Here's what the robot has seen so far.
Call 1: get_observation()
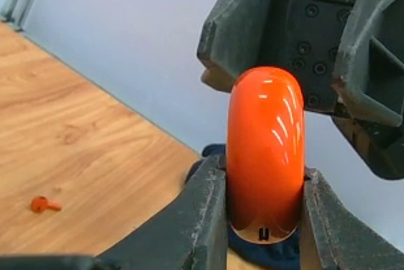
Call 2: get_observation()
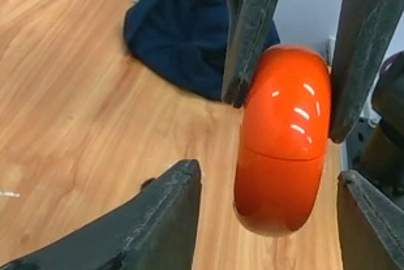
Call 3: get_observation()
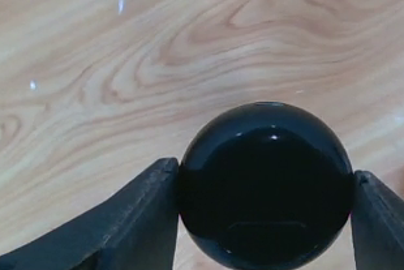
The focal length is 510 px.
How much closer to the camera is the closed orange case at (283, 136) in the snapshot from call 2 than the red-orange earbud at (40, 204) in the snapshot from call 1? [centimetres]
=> 38.9cm
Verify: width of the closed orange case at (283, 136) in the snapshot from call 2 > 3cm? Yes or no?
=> no
